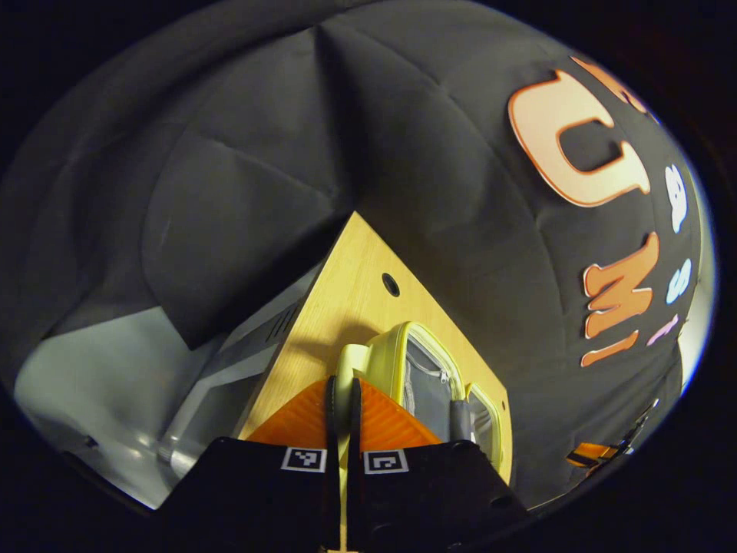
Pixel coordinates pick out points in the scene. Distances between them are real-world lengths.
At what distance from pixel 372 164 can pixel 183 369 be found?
1.009 m

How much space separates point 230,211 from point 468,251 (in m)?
0.582

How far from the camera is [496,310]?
656mm

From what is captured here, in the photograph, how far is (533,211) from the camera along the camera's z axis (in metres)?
0.461

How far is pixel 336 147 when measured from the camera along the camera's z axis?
44.9 centimetres

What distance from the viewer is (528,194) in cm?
42.9

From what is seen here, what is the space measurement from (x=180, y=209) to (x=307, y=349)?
1.600 ft

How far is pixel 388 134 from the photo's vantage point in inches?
15.92

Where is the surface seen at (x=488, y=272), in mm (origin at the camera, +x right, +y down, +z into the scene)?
(320, -14, 598)

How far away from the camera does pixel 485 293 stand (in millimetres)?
640

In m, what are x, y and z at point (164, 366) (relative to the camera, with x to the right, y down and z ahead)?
(-0.760, 0.390, 0.628)

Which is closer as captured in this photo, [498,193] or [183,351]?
[498,193]

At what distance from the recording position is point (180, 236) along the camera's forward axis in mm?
472

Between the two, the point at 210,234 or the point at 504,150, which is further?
the point at 210,234

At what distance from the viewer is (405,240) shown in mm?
607

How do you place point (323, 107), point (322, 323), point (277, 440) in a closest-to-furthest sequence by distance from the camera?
point (277, 440), point (322, 323), point (323, 107)

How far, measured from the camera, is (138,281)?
0.508 metres

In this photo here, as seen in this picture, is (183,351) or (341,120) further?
(183,351)

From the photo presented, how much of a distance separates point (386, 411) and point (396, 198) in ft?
1.652

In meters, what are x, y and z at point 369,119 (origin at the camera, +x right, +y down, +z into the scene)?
(0.011, -0.345, 0.386)

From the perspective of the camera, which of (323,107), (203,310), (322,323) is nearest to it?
(322,323)

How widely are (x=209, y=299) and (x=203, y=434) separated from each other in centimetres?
54.9

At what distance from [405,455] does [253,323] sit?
0.781m
